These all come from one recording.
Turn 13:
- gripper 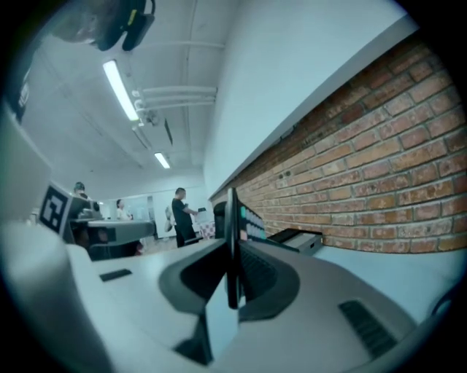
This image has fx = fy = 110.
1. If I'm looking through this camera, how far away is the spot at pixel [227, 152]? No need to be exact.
About 1.2 m.
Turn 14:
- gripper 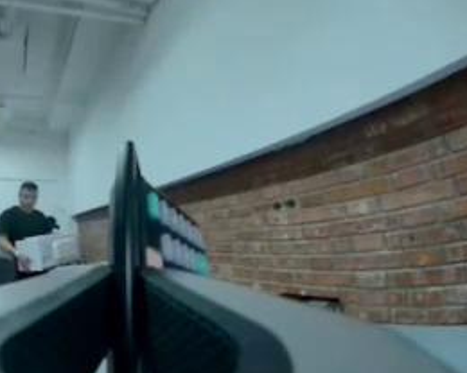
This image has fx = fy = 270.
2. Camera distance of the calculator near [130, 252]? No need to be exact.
About 0.1 m.
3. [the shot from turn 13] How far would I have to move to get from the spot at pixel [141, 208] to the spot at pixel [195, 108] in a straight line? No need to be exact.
About 4.8 m.
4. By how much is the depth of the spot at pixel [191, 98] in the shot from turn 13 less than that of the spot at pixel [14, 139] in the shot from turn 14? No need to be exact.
2.2 m.
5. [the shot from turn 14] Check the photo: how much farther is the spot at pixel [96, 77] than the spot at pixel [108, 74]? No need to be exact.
About 0.4 m.
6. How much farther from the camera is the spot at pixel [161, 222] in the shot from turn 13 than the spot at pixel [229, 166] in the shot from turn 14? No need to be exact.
2.6 m.
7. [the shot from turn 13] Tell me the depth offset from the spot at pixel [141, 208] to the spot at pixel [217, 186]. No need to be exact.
About -1.9 m.
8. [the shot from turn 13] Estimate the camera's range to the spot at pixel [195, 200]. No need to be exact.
About 4.5 m.
